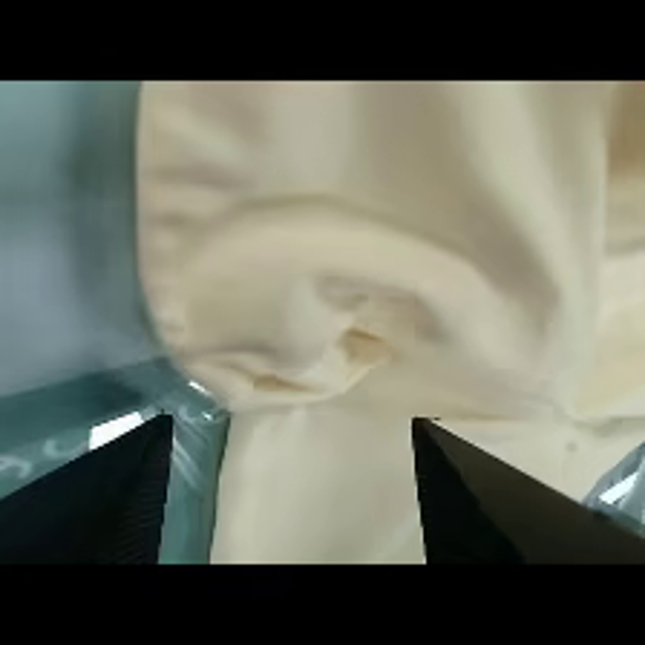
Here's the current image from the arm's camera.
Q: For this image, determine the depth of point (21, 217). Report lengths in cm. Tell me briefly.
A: Point (21, 217) sits about 13.2 cm away.
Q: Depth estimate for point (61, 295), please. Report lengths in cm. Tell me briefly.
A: 14.4 cm or so.
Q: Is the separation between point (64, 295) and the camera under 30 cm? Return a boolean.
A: True
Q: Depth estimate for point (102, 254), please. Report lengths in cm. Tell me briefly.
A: Depth: 14.6 cm.
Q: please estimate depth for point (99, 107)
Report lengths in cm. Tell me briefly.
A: Its depth is about 13.3 cm.
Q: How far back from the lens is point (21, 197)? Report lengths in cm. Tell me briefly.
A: Approximately 13.1 cm.
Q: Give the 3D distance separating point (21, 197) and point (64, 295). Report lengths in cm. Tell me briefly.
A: I'd say 2.3 cm.
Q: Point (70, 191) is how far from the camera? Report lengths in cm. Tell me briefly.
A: Roughly 13.6 cm from the viewpoint.
